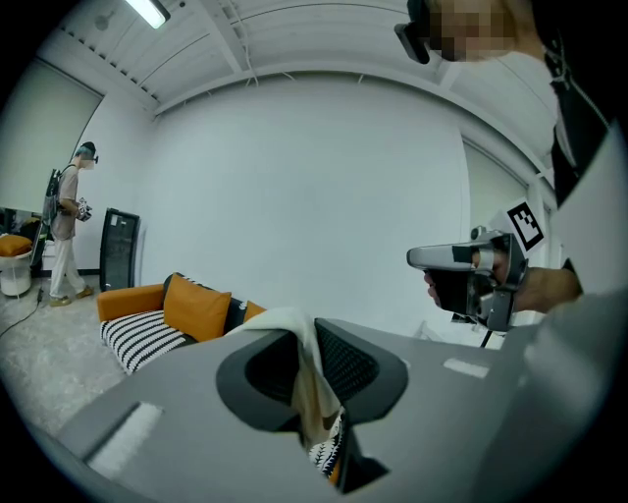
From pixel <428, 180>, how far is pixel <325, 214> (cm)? About 77.6 cm.
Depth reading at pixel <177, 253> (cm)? About 106.1 cm.
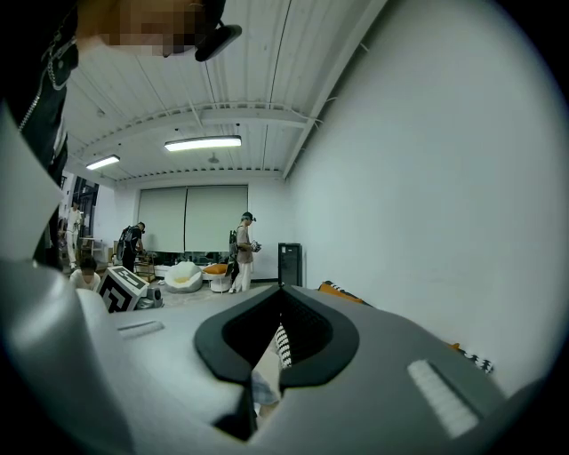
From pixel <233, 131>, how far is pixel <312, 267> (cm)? About 264.1 cm.
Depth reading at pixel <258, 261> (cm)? About 331.4 cm.
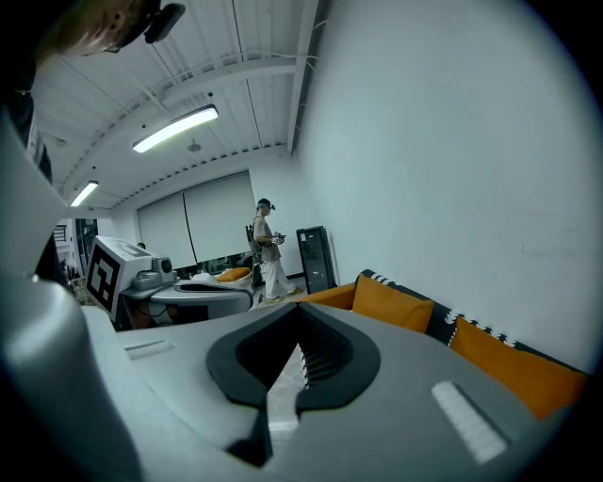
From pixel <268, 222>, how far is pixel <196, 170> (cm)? About 221.2 cm.
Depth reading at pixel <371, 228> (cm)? About 99.2 cm.
